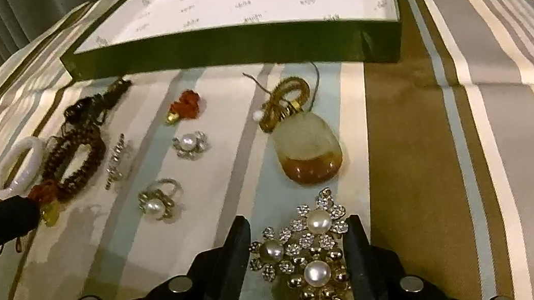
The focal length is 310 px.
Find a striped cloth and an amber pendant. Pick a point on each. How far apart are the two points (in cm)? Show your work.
Striped cloth: pixel (528, 153), depth ≈ 14.9 cm
Amber pendant: pixel (307, 146), depth ≈ 16.4 cm
Difference across the image ≈ 13.1 cm
Depth difference = 16.4 - 14.9 = 1.5 cm
Straight-line distance = √(difference across the image² + depth difference²) = √(13.1² + 1.5²) = 13.2 cm
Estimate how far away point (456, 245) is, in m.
0.126
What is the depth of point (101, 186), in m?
0.178
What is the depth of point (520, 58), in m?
0.202
